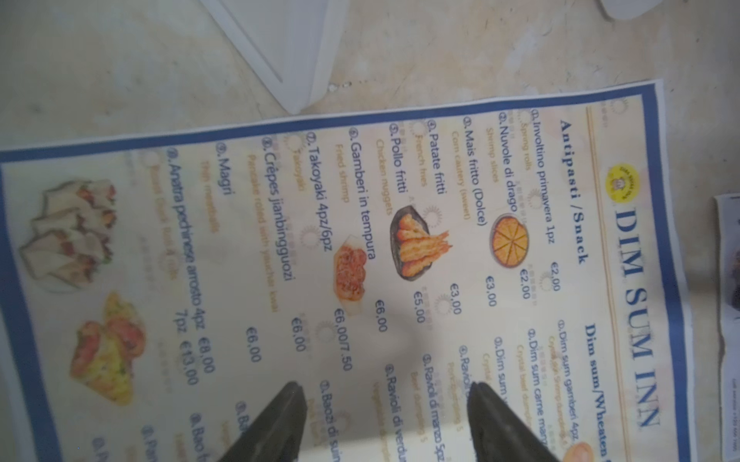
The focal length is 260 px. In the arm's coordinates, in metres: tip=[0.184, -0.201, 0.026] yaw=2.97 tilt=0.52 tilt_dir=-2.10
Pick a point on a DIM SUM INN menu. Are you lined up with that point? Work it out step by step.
DIM SUM INN menu: pixel (391, 257)
Where the gripper would land: (374, 378)
Offset right in the image ≈ 0.007 m
Offset up in the image ≈ 0.046 m
Image right, in the arm's axes = (cos(yaw), sin(yaw)) = (cos(2.97), sin(2.97)) = (-0.985, 0.171)
Image up, in the arm's axes = (-sin(yaw), cos(yaw)) = (-0.171, -0.985)
Move = offset right × image right + offset up × image up = 0.007 × (-0.985, 0.171) + 0.046 × (-0.171, -0.985) = (-0.015, -0.044) m
Target = tip + move = (0.184, -0.201) + (-0.015, -0.044) = (0.169, -0.245) m
Distance to move = √((-0.015)² + (-0.044)²) = 0.046 m
Lined up (within 0.02 m)? 0.046 ≥ 0.02, so no
